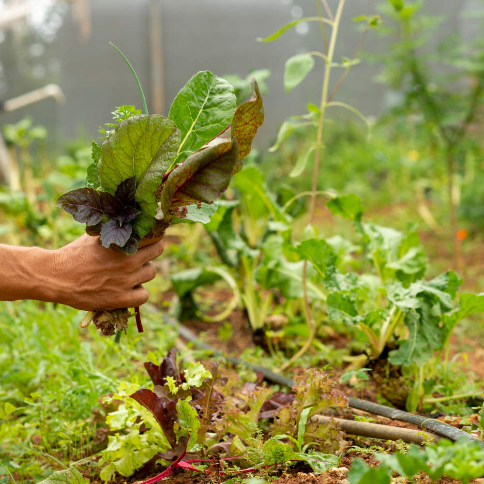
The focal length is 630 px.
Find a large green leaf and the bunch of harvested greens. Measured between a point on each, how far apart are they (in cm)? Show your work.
Large green leaf: pixel (202, 111), depth ≈ 63.5 cm
Bunch of harvested greens: pixel (163, 170), depth ≈ 59.0 cm
Gap across the image ≈ 7.3 cm
Depth gap = 63.5 - 59.0 = 4.5 cm
Distance = sqrt(gap across the image^2 + depth gap^2) = sqrt(7.3^2 + 4.5^2) = 8.6 cm
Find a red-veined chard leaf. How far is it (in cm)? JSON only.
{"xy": [139, 161], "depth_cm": 60.5}
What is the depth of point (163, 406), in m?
0.669
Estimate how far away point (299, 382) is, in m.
0.695
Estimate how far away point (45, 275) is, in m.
0.633
